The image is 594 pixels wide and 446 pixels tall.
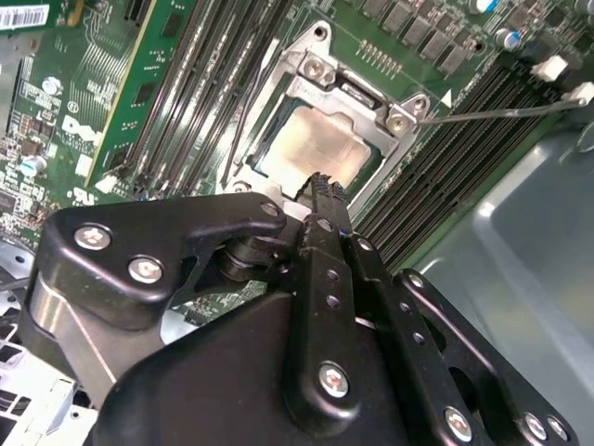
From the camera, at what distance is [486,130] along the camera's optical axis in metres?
0.177

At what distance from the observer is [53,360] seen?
75 mm

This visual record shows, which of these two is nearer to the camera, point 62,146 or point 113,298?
point 113,298

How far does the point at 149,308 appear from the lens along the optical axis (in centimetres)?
6.6

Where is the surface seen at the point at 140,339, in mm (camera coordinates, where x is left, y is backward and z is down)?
(28, -67, 22)

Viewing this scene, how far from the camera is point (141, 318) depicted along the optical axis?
0.066 m

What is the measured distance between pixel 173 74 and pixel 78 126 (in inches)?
2.27

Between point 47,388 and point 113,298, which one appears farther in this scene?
point 47,388

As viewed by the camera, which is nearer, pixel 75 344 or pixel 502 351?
pixel 75 344

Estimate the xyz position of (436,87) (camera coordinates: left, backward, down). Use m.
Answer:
(-0.065, -0.167, -0.061)

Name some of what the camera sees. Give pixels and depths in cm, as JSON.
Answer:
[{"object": "thin metal rod", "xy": [492, 113], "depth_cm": 17.3}, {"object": "cpu cover", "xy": [357, 103], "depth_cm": 16.6}]

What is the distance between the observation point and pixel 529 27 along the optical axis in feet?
0.504

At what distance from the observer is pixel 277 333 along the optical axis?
0.075m

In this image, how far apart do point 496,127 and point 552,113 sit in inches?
1.03

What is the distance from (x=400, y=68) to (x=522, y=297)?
112mm

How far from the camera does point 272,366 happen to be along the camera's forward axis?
0.067 metres

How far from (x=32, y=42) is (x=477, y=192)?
0.689 ft

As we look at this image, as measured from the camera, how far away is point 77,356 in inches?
2.56
